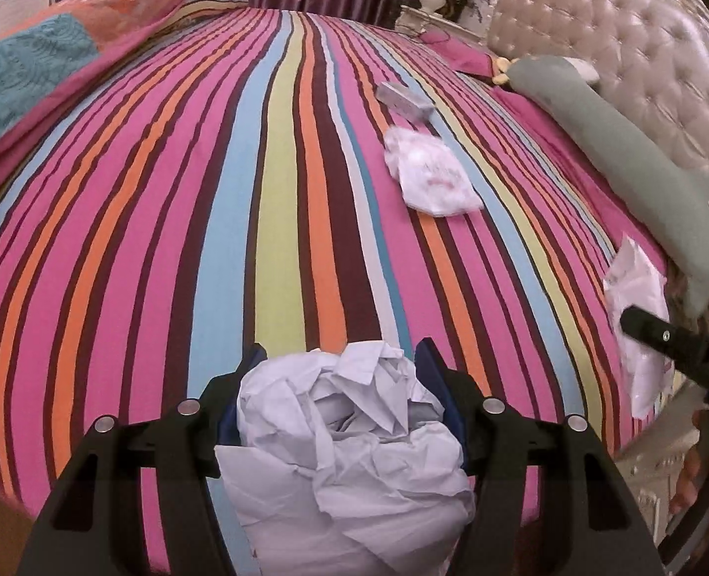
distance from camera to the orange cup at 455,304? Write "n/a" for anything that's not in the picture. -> n/a
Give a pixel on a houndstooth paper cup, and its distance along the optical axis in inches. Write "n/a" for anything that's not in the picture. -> n/a
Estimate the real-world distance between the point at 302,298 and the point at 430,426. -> ~5.1 in.
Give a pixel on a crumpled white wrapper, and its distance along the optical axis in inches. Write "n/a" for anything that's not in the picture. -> 433,177, 10.1 in
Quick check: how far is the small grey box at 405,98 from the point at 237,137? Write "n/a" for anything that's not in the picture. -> ~9.2 in.
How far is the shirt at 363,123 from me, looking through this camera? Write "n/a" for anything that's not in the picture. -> n/a
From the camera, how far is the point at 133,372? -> ~5.2 in.
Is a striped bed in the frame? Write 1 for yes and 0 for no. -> 1
